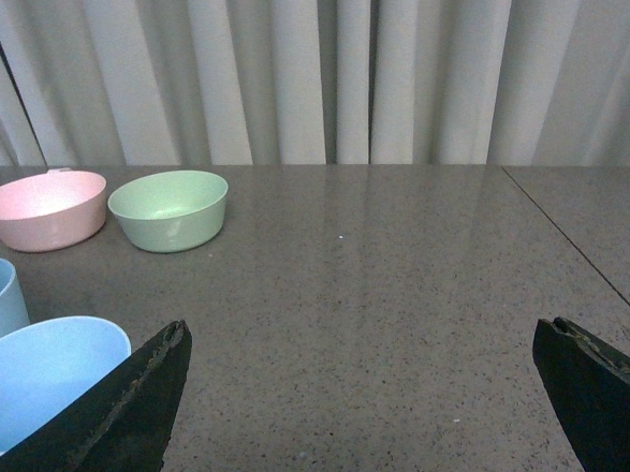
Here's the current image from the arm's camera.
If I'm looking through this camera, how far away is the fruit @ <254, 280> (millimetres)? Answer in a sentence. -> I can't spot any fruit.
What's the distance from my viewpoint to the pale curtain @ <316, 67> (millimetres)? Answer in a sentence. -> The depth of the pale curtain @ <316, 67> is 558 millimetres.
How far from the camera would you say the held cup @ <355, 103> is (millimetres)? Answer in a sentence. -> I can't spot any held cup.
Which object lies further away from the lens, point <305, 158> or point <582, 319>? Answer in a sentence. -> Ranking point <305, 158> and point <582, 319> by depth, the farther comes out as point <305, 158>.
